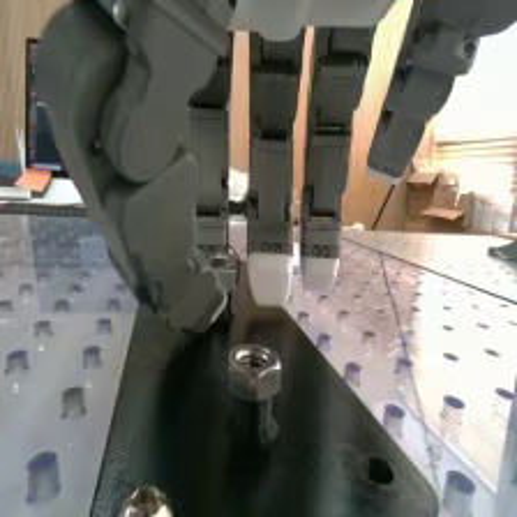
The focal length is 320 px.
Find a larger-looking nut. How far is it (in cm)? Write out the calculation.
Location: (255, 370)
Endpoints: (255, 345), (255, 400)
Size in the image = 400 - 345 = 55 px
True size ≈ 1.3 cm
Depth = focal length · true size / size in the image = 320 · 1.3 / 55 = 7.6 cm
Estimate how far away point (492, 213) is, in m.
2.624
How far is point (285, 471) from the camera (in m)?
0.069
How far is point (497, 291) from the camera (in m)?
0.249
